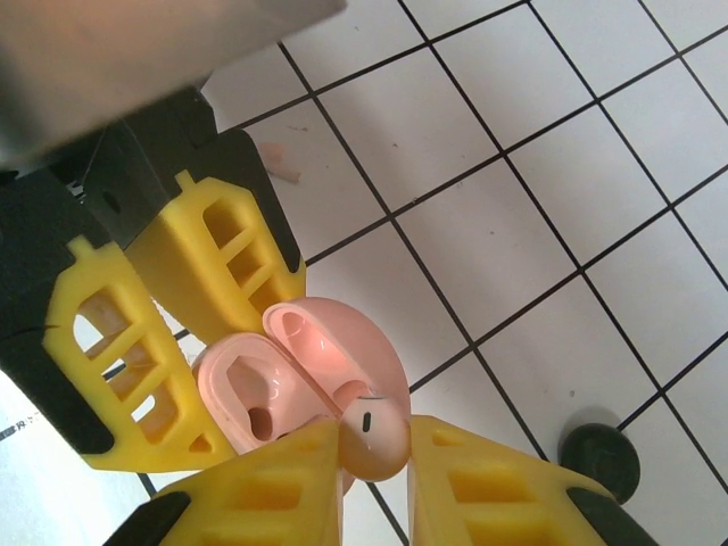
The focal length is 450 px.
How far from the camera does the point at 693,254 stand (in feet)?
1.107

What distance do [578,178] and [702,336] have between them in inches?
5.74

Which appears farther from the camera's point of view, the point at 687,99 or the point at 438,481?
the point at 687,99

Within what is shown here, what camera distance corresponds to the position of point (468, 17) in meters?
0.343

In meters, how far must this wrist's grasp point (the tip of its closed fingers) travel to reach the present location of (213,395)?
0.036

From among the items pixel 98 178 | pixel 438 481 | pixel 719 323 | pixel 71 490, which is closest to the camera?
pixel 438 481

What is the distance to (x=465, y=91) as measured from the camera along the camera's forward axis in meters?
0.329

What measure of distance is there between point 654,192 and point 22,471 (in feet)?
1.466

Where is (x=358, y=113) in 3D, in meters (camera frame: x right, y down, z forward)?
(-0.003, -0.113, 0.308)

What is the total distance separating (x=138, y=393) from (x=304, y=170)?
223 millimetres

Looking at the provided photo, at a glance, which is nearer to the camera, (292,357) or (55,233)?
(55,233)

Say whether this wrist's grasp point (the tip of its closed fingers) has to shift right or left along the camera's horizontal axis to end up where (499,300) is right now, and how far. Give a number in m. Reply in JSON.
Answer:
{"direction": "right", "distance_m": 0.089}

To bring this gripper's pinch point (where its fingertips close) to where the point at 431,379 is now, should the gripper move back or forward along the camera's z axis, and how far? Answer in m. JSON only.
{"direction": "forward", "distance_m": 0.187}

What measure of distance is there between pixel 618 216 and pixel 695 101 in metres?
0.138

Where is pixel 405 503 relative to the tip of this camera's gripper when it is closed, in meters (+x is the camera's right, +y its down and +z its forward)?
(0.022, 0.098, 0.169)

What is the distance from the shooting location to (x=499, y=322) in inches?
11.65

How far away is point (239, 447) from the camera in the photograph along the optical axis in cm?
10.3

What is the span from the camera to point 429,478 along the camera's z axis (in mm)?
66

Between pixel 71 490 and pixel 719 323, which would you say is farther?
pixel 719 323

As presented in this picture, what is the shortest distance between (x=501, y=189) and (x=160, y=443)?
0.281 m

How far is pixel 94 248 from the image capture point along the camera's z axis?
0.079 meters

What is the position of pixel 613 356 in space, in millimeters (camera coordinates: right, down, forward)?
(172, 54, 307)

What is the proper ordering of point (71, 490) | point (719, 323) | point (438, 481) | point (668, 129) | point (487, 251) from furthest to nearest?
1. point (668, 129)
2. point (719, 323)
3. point (487, 251)
4. point (71, 490)
5. point (438, 481)

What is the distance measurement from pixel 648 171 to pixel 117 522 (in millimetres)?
424

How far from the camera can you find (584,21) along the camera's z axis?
0.365 m

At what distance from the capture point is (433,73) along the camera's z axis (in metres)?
0.327

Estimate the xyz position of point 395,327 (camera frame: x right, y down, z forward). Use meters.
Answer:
(0.020, 0.031, 0.282)
